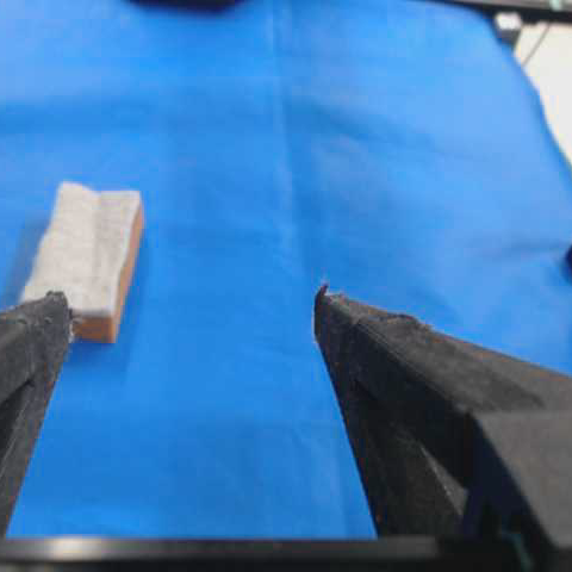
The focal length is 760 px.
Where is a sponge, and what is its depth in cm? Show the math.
Position in the image: (89, 243)
Edge pixels: (40, 247), (132, 270)
Size in the image = √((132 - 40)² + (270 - 247)²) = 95 px
Physical size ≈ 5.7 cm
Distance = focal length · physical size / size in the image = 760 · 5.7 / 95 = 45.6 cm
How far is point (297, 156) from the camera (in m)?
0.566
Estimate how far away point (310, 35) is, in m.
0.675
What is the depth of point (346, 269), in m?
0.491
